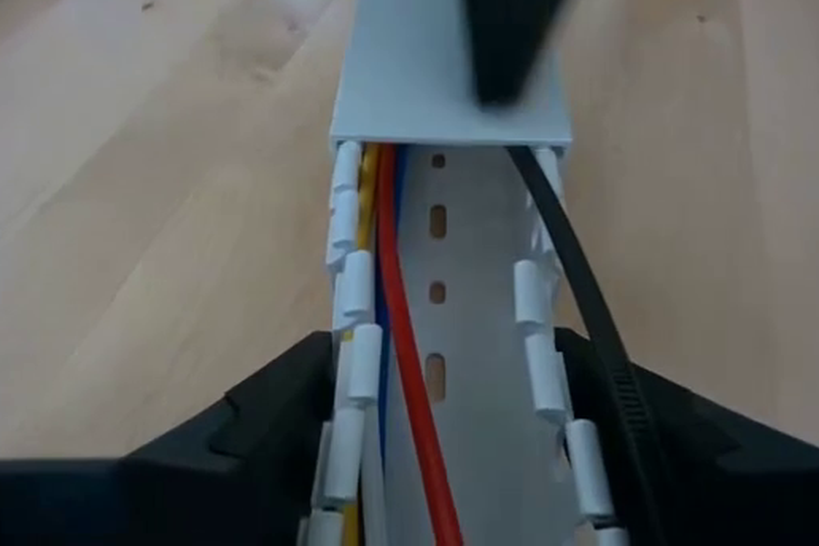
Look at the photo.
* **fingertips nearer the flat white cover at pixel [434, 69] or the black ziptie at pixel [608, 341]:** The black ziptie
